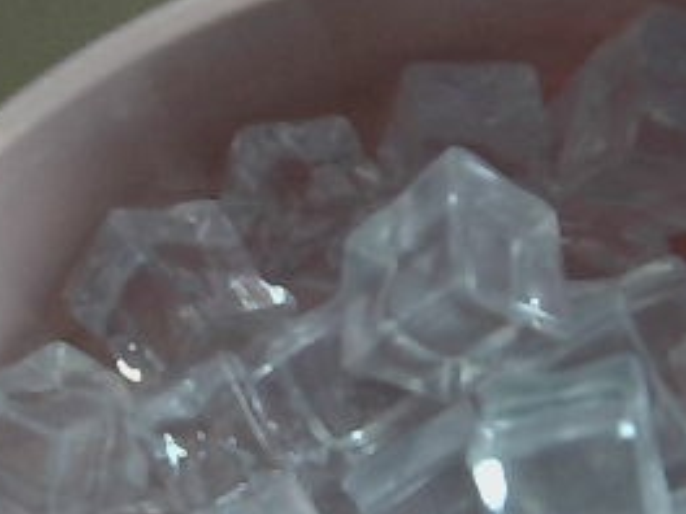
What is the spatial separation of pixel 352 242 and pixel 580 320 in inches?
1.25

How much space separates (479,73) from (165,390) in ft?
0.209

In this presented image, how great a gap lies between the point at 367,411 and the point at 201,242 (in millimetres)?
36

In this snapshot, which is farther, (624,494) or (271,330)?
(271,330)

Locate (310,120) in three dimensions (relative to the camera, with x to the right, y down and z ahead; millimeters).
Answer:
(-5, -20, 178)

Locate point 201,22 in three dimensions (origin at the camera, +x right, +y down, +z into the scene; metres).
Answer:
(-0.014, -0.023, 0.119)

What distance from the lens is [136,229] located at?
17.5 cm

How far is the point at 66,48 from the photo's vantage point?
0.219 m

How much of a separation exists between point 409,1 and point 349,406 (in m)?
0.059

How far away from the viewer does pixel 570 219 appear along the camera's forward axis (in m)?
0.164

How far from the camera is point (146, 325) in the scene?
0.176m

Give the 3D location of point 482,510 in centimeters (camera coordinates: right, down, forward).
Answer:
(1.8, 3.3, 15.7)

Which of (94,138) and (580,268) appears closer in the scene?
(94,138)

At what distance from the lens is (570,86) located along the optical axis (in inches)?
6.47

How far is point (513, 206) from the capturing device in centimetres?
15.3

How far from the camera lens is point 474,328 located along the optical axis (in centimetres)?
15.0

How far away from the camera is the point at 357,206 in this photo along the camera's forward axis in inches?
6.87

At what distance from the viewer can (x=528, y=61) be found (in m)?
0.169

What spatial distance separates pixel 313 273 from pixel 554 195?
3.7 centimetres

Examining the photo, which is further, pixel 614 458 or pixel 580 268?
pixel 580 268

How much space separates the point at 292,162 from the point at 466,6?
1.68 inches
